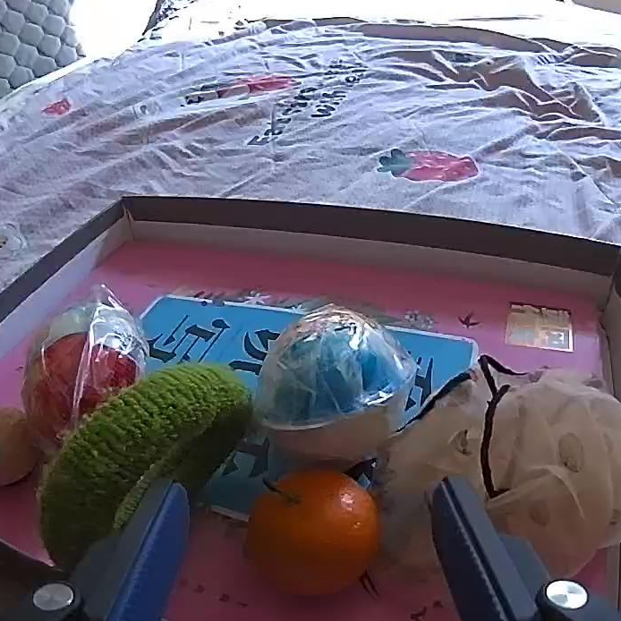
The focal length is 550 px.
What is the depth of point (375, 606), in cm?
14.9
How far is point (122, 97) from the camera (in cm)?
56.5
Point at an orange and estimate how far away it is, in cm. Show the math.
Position in the image: (313, 531)
Opposite edges: (245, 532), (379, 532)
Apparent size = 379 - 245 = 134 px
True size ≈ 3.8 cm
Depth = focal length * true size / apparent size = 550 * 3.8 / 134 = 15.6 cm
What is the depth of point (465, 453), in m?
0.146
